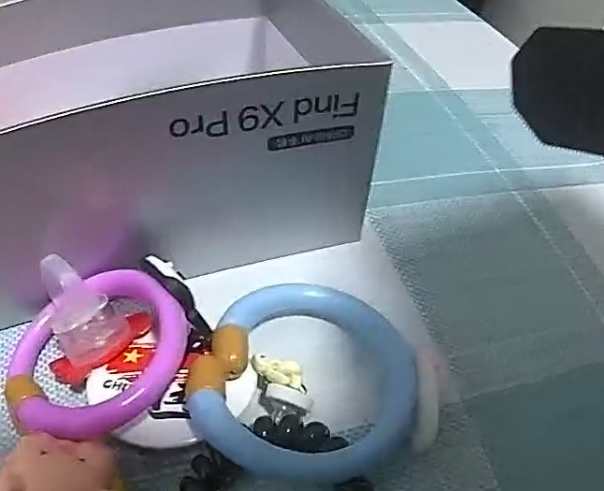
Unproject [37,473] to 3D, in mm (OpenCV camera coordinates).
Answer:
(-53, 43, 99)

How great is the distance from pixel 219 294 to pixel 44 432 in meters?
0.07

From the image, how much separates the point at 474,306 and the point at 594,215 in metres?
0.08

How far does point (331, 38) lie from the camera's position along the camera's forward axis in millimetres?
165

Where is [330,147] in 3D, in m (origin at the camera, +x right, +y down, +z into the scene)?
(0.007, -0.026, 0.149)

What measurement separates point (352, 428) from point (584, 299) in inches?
3.67

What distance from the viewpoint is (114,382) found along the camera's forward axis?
5.13 inches

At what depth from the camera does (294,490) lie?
0.399 ft

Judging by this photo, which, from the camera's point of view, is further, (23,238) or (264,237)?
(264,237)

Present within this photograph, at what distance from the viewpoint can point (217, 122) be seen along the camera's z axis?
0.432ft

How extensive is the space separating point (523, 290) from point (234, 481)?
106 mm

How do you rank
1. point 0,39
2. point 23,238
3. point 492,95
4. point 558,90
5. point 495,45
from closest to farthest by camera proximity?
point 558,90 → point 23,238 → point 0,39 → point 492,95 → point 495,45

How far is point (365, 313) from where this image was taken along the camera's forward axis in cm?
15.0

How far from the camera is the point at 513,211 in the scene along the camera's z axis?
19.8 cm

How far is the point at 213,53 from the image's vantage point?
21.7cm

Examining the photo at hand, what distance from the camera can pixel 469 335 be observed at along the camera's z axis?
157mm

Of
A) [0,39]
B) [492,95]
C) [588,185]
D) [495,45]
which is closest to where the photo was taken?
[0,39]

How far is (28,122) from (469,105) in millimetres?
191

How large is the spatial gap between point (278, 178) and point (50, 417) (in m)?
0.08

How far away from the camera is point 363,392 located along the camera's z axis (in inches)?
5.57

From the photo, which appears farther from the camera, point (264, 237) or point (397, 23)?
point (397, 23)

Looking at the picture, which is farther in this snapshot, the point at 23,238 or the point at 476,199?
the point at 476,199

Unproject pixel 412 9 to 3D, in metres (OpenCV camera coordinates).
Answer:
(0.066, -0.145, 0.323)
